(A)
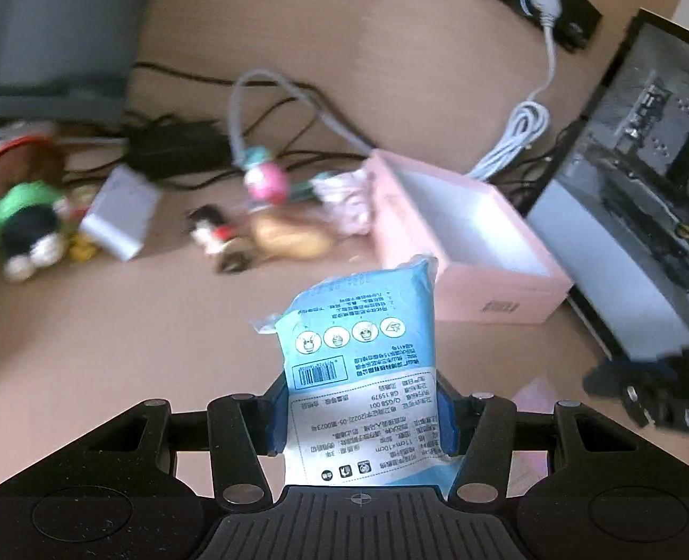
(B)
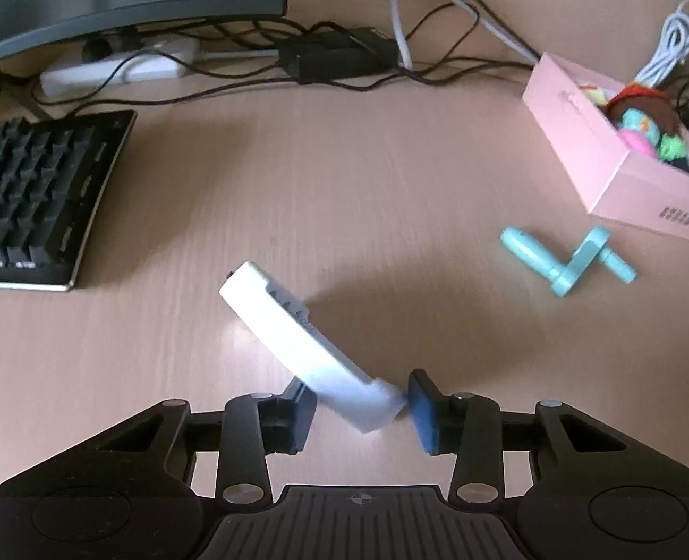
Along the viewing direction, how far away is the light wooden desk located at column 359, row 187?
about 25.5 cm

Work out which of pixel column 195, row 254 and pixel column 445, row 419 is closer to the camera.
pixel column 445, row 419

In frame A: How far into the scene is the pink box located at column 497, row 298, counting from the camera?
about 35.9 cm

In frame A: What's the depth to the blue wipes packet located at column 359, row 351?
about 12.5 cm

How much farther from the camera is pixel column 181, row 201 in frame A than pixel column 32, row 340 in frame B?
18.3 cm

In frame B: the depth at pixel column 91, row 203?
about 19.1 cm

